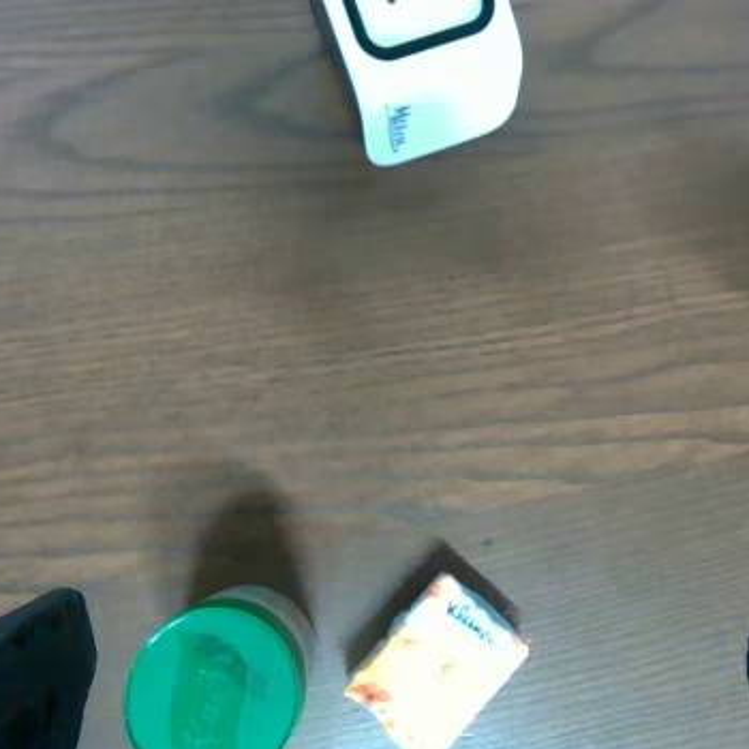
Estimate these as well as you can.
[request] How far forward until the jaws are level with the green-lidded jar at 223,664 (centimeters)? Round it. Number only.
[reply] 12
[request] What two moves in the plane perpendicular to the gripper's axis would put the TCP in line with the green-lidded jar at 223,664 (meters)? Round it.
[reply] left: 0.07, down: 0.14
